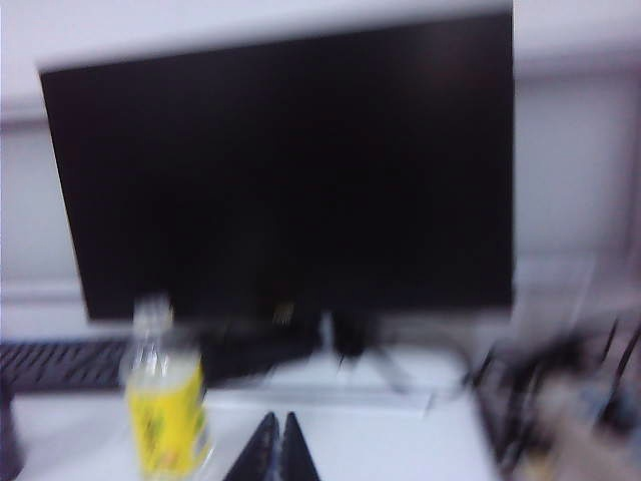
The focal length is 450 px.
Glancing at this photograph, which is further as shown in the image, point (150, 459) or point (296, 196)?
point (296, 196)

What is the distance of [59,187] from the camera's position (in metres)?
0.707

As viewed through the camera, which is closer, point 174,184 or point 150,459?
point 150,459

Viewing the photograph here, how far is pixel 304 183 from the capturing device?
519 mm

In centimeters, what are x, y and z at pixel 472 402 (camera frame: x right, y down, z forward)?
(16.2, 18.1, 50.9)

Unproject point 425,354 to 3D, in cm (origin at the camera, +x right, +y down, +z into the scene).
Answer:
(13.3, 15.5, 61.6)

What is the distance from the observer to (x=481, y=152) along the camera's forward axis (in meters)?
0.476

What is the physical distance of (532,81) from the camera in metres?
0.591

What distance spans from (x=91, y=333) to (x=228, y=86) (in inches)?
18.60

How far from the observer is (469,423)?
47.5 centimetres

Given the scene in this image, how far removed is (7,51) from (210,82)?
0.370 metres

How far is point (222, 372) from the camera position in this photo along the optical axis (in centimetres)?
58.3

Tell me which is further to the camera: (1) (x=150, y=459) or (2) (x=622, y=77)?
(2) (x=622, y=77)

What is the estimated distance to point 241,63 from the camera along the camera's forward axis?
49.8 centimetres

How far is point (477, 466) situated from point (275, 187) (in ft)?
1.141

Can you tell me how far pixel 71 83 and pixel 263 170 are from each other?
25.1cm

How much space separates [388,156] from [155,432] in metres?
0.352

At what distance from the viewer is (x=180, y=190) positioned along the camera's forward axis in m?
0.548

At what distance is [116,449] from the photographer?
481 mm

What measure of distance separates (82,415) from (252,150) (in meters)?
0.376

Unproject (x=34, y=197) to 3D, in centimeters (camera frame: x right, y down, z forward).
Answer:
(-45.4, -6.4, 71.2)

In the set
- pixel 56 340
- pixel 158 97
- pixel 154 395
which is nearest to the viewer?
pixel 154 395

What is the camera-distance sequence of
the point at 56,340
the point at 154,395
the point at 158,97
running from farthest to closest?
the point at 56,340
the point at 158,97
the point at 154,395
